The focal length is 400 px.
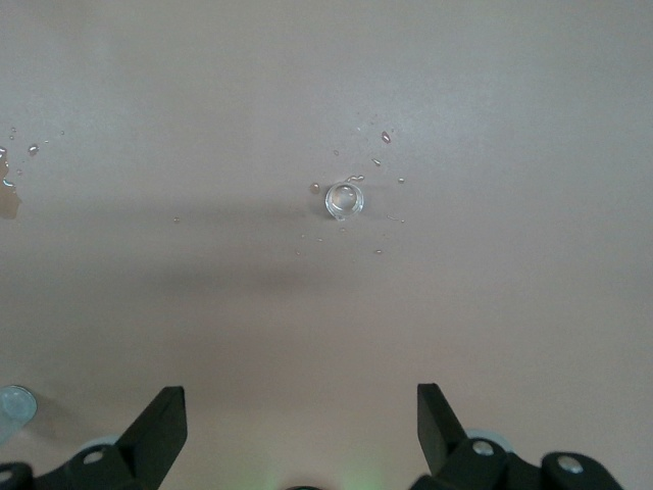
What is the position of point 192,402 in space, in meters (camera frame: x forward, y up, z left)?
(0.671, -0.267, 0.234)

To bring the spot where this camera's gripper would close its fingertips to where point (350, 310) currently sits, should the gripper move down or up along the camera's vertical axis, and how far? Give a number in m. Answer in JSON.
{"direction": "down", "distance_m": 0.042}

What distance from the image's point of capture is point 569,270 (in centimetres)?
60.2

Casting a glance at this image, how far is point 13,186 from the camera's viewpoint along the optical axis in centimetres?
59.9

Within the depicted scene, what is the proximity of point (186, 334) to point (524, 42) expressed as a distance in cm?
66.5

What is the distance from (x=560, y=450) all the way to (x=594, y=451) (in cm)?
5.7

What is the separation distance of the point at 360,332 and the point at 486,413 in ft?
0.853

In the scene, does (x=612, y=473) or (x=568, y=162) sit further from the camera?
(x=612, y=473)

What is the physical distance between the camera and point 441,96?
55.3 centimetres

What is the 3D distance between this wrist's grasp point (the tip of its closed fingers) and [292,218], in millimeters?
447

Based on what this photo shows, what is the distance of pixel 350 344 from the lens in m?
0.640

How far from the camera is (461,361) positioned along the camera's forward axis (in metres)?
0.641

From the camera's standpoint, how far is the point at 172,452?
0.141 meters

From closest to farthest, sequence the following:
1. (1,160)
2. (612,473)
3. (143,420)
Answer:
(143,420), (1,160), (612,473)

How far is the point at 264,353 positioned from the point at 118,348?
0.803 feet

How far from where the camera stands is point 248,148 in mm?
576

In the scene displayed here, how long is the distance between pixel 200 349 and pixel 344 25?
0.539m

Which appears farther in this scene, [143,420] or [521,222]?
[521,222]

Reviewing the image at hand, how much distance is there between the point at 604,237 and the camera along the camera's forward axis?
0.589 metres

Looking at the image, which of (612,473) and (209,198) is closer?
(209,198)

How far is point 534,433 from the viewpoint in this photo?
667 millimetres

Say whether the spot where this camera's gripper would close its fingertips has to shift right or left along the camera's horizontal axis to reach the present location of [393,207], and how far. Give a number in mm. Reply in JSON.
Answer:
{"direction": "right", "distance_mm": 107}

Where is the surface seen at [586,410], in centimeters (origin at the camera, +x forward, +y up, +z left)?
(65.5, -27.5, -43.1)

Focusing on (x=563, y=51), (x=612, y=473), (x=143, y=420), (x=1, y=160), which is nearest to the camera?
(x=143, y=420)

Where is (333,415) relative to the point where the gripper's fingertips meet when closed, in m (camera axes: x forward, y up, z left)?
(0.506, -0.229, -0.018)

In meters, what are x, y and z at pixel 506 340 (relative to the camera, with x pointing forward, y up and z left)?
(0.631, -0.151, -0.285)

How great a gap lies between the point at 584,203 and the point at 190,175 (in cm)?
58.6
